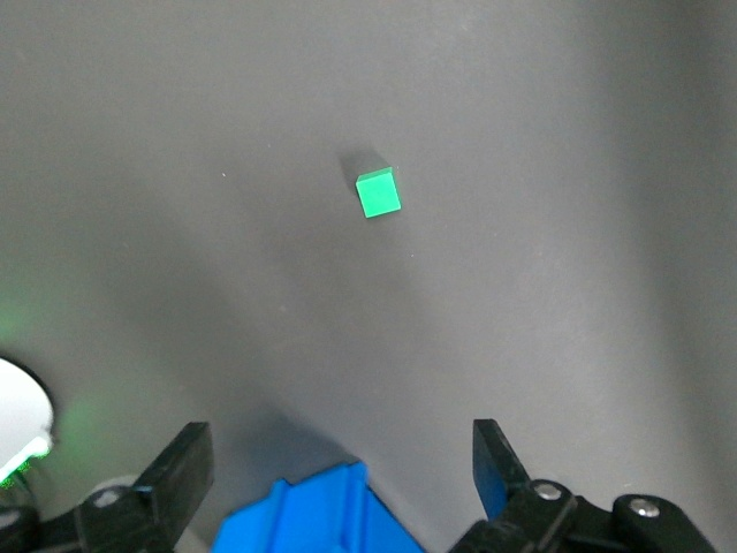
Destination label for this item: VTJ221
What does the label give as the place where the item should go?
The label says the item should go to VTJ221.

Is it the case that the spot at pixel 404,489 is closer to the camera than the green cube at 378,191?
no

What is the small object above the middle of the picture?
A green cube

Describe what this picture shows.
A small green cube sits on a plain grey surface, with two black gripper fingers and a blue object at the bottom edge and part of a round white object at the left.

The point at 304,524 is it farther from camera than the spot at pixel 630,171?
yes

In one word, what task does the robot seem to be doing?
Picking

